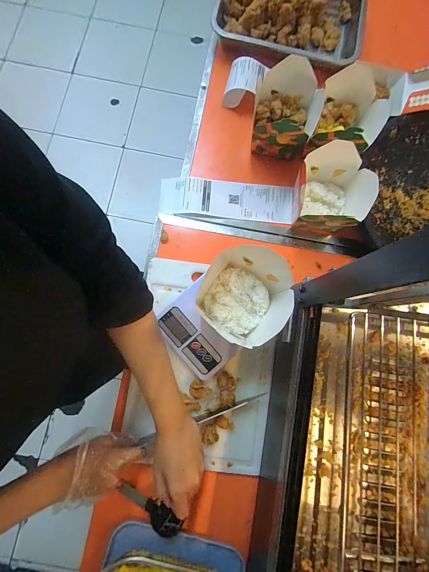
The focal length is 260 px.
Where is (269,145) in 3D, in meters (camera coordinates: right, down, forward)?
(0.103, -0.265, 0.498)

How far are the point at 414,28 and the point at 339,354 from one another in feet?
3.04

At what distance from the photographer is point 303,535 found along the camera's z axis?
1.084 ft

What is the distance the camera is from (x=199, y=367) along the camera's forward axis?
44.8cm

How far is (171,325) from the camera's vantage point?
1.491 feet

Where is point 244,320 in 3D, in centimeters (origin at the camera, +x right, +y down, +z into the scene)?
(4.6, 5.4, 40.6)

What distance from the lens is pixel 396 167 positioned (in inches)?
20.23

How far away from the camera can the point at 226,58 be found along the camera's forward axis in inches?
22.31

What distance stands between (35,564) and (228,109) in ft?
5.96

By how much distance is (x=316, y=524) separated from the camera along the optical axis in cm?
33.1

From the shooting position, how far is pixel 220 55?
0.57m

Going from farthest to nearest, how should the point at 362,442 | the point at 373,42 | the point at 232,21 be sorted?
the point at 373,42 > the point at 232,21 > the point at 362,442

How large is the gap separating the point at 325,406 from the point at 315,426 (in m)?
0.03

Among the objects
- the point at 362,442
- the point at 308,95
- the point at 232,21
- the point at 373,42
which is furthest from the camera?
the point at 373,42

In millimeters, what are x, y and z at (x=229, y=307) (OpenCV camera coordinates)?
(24, 34, 410)

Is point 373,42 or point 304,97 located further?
point 373,42

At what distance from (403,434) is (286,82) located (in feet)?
1.94

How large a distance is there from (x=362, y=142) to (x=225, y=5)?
0.43m

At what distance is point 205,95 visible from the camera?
54.9 cm

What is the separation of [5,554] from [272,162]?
182.4 cm

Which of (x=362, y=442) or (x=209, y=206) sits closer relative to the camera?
(x=362, y=442)

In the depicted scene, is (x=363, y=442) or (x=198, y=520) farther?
(x=198, y=520)

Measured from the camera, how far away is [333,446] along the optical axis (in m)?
0.34
